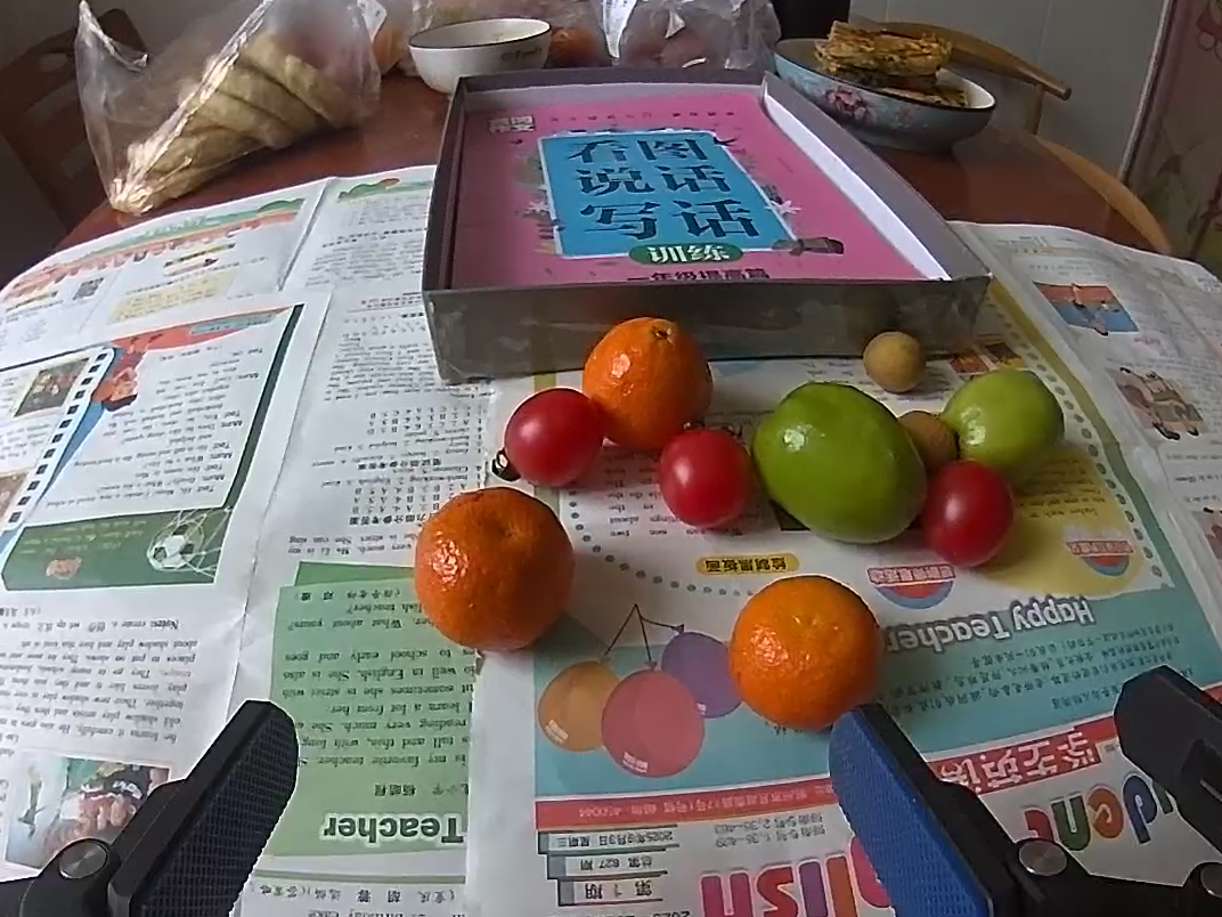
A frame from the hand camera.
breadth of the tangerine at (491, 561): 4.0 cm
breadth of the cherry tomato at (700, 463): 2.7 cm
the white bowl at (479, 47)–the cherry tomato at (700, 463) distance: 41.2 cm
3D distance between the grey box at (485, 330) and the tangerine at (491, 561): 10.8 cm
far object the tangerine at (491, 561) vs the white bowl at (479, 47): the white bowl
